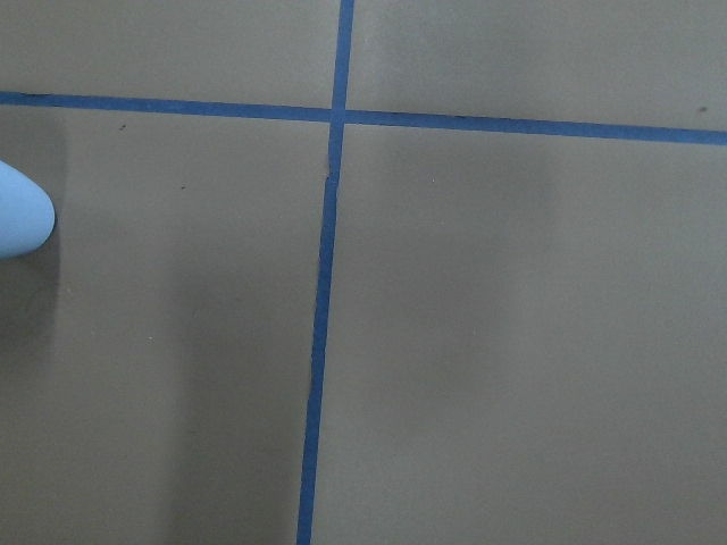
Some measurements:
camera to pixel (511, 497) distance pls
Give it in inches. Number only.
14.5

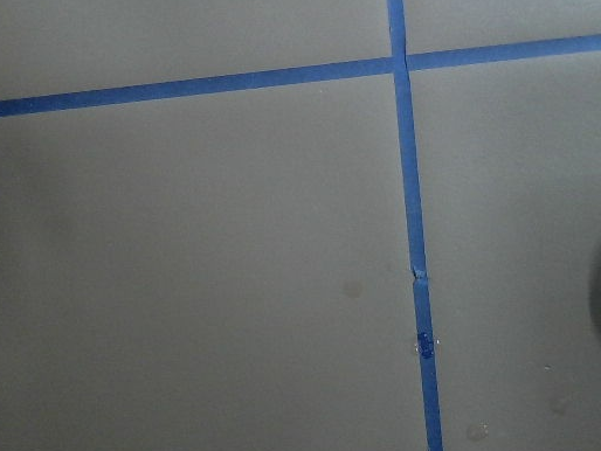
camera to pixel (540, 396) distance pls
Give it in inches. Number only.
14.0

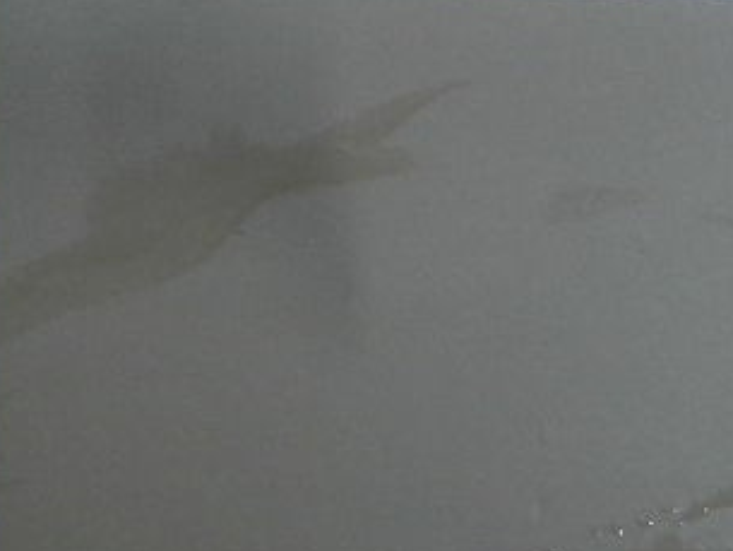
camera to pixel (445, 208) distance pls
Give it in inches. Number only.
11.0

